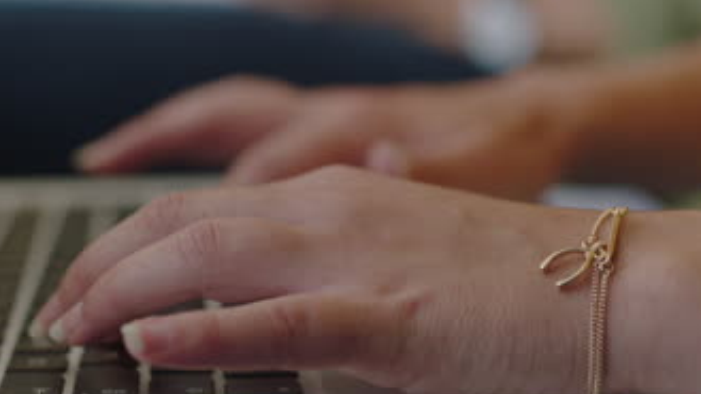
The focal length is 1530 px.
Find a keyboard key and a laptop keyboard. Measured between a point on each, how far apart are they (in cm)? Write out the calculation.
Keyboard key: pixel (263, 388), depth ≈ 34.4 cm
Laptop keyboard: pixel (41, 358), depth ≈ 36.3 cm
Difference in the image plane ≈ 5.2 cm
Depth difference = 36.3 - 34.4 = 1.9 cm
Distance = √(difference in the image plane² + depth difference²) = √(5.2² + 1.9²) = 5.5 cm
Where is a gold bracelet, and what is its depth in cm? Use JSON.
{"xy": [597, 290], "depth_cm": 34.3}
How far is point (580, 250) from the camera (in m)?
0.350
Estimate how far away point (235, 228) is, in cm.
35.4
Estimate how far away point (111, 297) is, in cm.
35.6
